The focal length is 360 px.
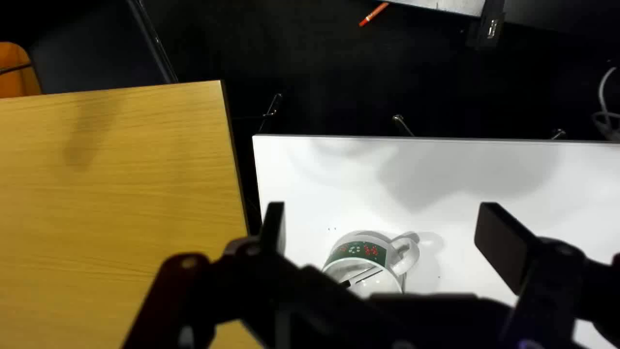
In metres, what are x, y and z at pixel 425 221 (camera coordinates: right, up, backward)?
(0.162, -0.066, -0.512)

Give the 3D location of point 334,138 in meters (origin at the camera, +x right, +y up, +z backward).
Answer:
(0.031, 0.054, -0.508)

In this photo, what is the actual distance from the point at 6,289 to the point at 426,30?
1.40 meters

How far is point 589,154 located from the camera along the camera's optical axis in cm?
43.0

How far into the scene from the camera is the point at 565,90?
1.14m

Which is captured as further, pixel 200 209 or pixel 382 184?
pixel 200 209

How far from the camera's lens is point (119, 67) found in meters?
0.96

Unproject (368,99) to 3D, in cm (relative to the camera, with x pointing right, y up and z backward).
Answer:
(20.5, 28.2, -130.6)

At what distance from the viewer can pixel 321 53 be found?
1292 mm

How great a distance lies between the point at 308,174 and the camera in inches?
21.12

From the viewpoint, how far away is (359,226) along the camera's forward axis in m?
0.54

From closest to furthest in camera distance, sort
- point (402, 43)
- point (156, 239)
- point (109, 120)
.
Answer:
point (109, 120) < point (156, 239) < point (402, 43)

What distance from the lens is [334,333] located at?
0.253 feet

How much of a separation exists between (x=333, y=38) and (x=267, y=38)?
0.812 ft

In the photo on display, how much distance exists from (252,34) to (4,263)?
101.4cm

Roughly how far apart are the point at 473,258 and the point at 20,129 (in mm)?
828

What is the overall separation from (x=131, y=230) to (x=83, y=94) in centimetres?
26.0

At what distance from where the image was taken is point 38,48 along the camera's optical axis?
1.01m

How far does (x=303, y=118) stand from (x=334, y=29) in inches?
13.50

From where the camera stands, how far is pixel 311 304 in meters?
0.09

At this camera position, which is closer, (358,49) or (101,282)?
(101,282)

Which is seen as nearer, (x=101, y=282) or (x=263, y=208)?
(x=263, y=208)

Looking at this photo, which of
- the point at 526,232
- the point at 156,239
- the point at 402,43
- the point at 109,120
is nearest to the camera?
the point at 526,232
